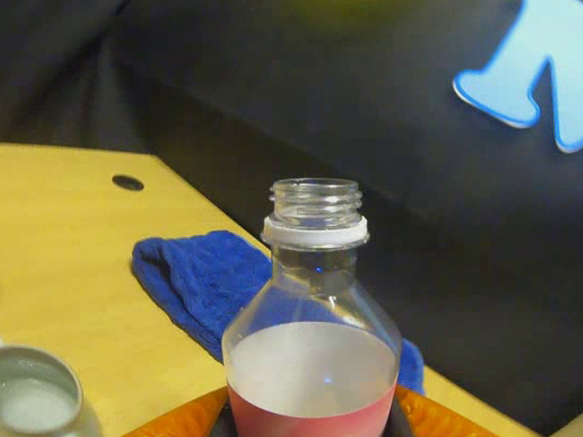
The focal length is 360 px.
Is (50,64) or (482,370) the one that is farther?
(50,64)

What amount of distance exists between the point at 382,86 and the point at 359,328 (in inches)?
17.82

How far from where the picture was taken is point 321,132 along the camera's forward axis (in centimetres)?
51.0

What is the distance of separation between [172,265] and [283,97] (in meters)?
0.368

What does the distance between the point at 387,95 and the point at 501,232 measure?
10.40 inches

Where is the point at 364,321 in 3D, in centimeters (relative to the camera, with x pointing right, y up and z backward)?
(2.3, -3.6, -10.1)

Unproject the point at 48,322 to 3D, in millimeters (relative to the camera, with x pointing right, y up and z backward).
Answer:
(-206, -93, -226)

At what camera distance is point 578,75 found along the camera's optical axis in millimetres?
305

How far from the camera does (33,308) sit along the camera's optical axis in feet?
0.754

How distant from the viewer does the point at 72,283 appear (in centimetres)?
28.7

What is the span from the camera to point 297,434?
0.086 m

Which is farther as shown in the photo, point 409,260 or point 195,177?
point 195,177

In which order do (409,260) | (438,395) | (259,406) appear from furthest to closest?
(409,260)
(438,395)
(259,406)

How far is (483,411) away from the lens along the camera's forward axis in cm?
34.9

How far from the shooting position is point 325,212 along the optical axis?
0.323 ft

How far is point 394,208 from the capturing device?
457mm

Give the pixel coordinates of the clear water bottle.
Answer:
(312, 353)

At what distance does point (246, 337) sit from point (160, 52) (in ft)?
2.815
